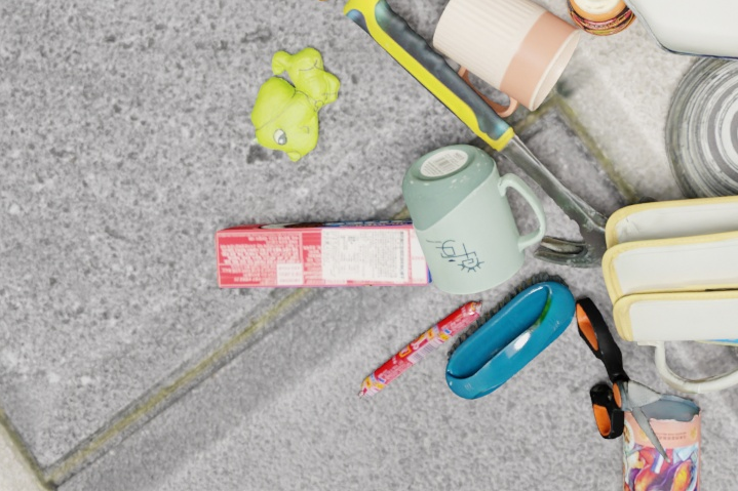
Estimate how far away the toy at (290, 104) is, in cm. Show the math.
Opposite edges: (314, 48), (270, 149)
Real size across the line of sight ≈ 10.5 cm
Size in the image = √((314 - 270)² + (149 - 48)²) = 110 px
Focal length ≈ 940 px
Depth = focal length × real size / size in the image = 940 × 10.5 / 110 = 89.7 cm
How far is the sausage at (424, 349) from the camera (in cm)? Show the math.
Opposite edges: (359, 392), (481, 303)
Real size across the line of sight ≈ 14.3 cm
Size in the image = √((481 - 359)² + (392 - 303)²) = 151 px
Depth = focal length × real size / size in the image = 940 × 14.3 / 151 = 89.0 cm
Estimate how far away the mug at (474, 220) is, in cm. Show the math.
Opposite edges: (450, 145), (499, 285)
Real size across the line of sight ≈ 12.6 cm
Size in the image = √((499 - 450)² + (285 - 145)²) = 148 px
Depth = focal length × real size / size in the image = 940 × 12.6 / 148 = 80.0 cm
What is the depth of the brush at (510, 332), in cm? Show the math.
Opposite edges: (451, 390), (569, 289)
Real size across the line of sight ≈ 14.0 cm
Size in the image = √((569 - 451)² + (390 - 289)²) = 155 px
Depth = focal length × real size / size in the image = 940 × 14.0 / 155 = 84.9 cm
